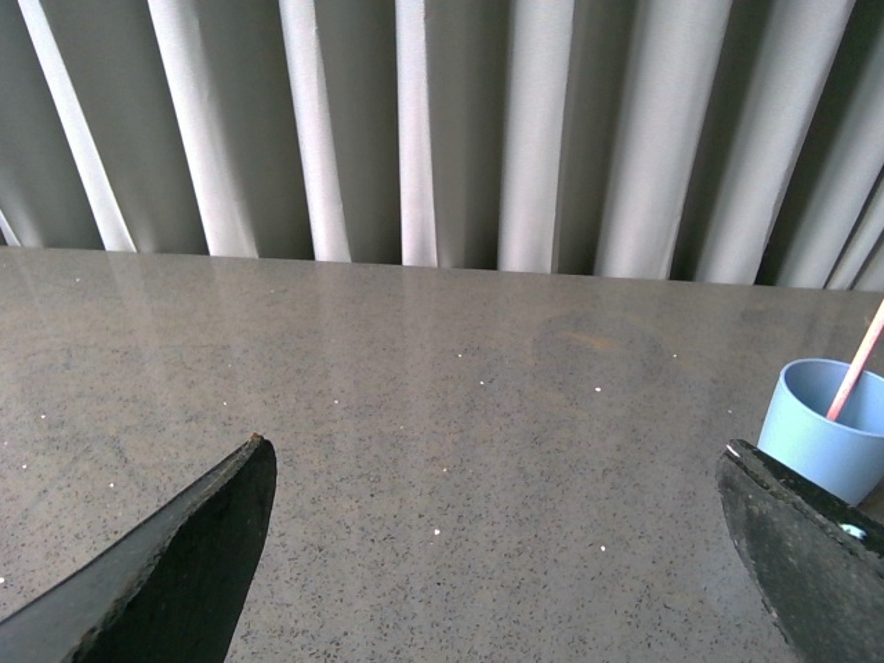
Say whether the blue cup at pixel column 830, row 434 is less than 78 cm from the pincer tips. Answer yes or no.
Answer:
Yes.
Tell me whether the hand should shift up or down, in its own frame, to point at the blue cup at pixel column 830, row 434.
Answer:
Down.
